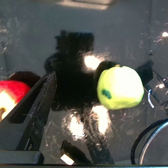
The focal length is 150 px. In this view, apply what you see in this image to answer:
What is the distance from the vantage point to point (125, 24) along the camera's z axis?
123mm

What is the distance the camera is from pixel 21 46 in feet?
0.406

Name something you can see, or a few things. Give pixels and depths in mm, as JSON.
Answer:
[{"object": "green apple", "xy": [120, 87], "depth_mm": 99}]

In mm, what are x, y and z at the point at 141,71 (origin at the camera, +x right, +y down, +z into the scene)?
(52, -11, 132)

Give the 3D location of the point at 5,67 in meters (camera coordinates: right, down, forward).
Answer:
(-0.061, -0.013, 0.127)

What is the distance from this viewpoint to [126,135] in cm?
14.6

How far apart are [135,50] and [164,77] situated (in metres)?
0.039

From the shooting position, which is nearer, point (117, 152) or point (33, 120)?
point (33, 120)

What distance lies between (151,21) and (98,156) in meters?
0.136

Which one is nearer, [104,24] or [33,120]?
[33,120]

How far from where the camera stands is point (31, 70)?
12.8cm

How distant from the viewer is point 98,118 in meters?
0.141

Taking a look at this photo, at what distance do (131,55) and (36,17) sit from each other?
0.267ft

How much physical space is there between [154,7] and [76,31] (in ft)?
0.225

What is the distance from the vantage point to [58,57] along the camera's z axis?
0.416 ft

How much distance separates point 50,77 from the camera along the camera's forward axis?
0.109 meters

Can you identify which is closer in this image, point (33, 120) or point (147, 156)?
point (33, 120)

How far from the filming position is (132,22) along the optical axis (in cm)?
12.2
